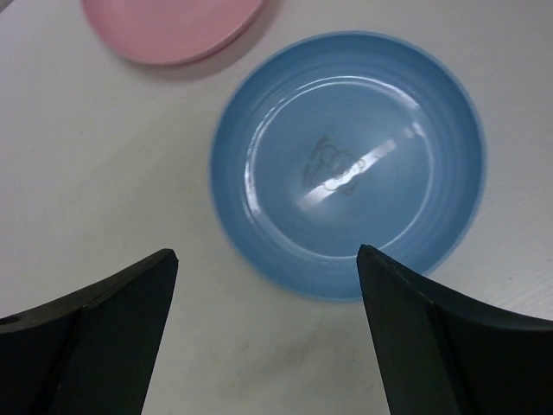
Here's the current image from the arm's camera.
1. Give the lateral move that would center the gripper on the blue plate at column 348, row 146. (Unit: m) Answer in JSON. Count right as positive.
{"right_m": 0.061}
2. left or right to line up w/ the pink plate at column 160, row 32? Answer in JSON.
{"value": "left"}
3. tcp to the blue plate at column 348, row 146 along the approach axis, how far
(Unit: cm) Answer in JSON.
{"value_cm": 13.0}
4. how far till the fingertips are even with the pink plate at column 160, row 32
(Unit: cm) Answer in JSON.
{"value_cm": 25.1}
